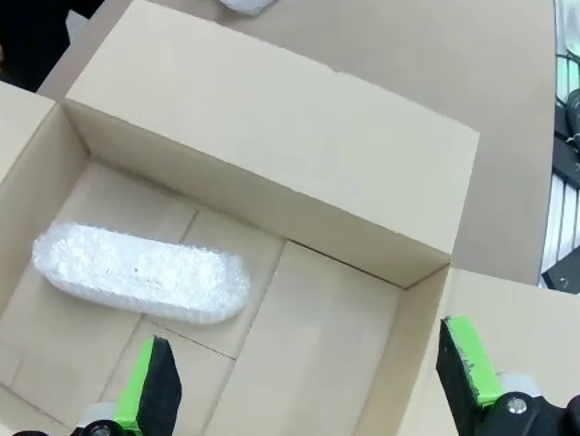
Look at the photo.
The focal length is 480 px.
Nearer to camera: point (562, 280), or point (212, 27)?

point (212, 27)

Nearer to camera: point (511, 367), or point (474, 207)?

point (511, 367)

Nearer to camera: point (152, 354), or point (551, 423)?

point (551, 423)

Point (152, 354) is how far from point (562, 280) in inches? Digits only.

26.8

